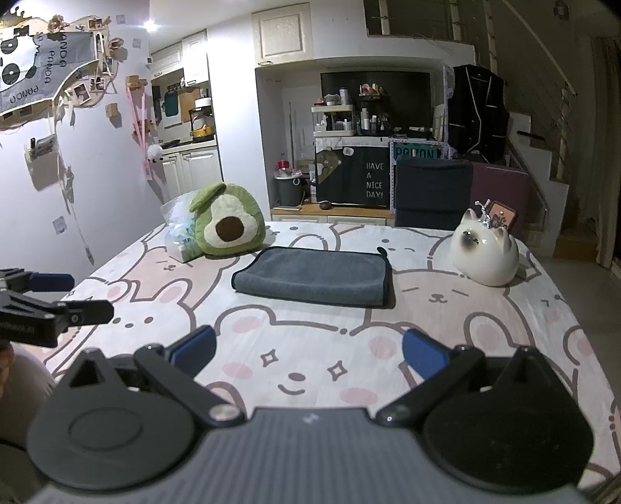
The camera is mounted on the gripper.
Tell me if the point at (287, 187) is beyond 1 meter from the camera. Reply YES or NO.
YES

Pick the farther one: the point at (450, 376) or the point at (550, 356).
I'd go with the point at (550, 356).

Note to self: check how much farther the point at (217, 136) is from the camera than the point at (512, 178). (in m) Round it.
My estimate is 0.7 meters.

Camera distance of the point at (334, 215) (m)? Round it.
2.4 meters, roughly.

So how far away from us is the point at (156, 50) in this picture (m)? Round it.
Around 2.0 meters.

